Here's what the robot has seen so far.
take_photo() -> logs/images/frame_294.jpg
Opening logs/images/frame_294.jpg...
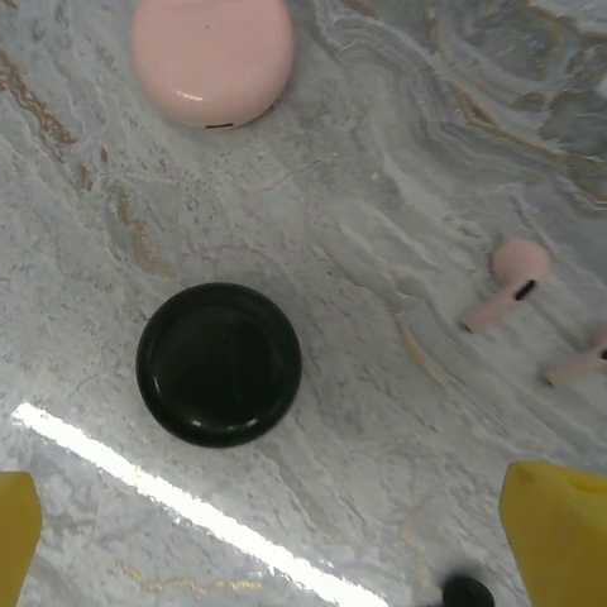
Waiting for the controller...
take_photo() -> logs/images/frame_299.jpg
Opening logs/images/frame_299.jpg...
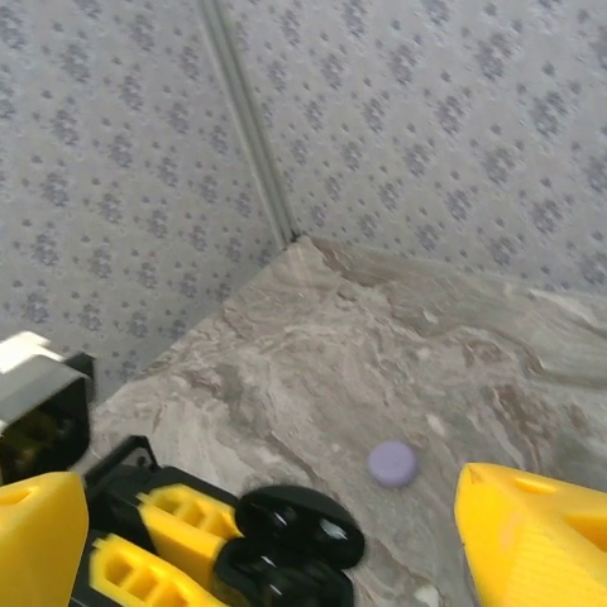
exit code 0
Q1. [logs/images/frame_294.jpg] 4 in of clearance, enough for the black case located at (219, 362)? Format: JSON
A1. {"estimate": true}

